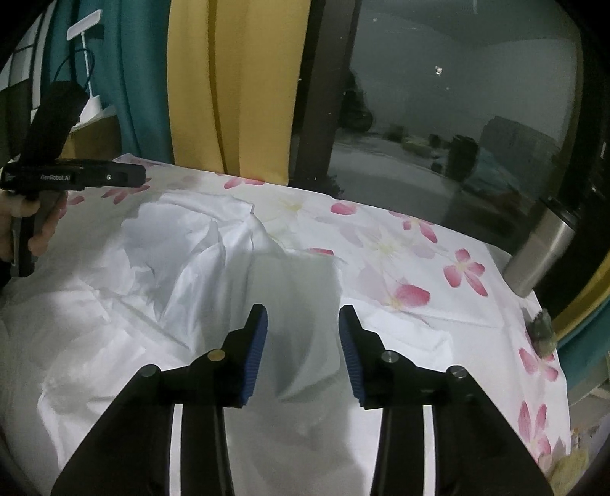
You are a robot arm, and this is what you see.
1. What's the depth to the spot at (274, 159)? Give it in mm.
386 mm
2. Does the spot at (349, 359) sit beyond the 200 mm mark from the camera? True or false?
false
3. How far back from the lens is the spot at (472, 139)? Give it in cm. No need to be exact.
47 cm
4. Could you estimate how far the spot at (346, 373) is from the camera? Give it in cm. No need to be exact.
16 cm
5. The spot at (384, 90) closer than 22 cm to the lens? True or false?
false
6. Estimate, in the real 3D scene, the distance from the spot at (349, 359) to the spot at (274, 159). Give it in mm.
368 mm
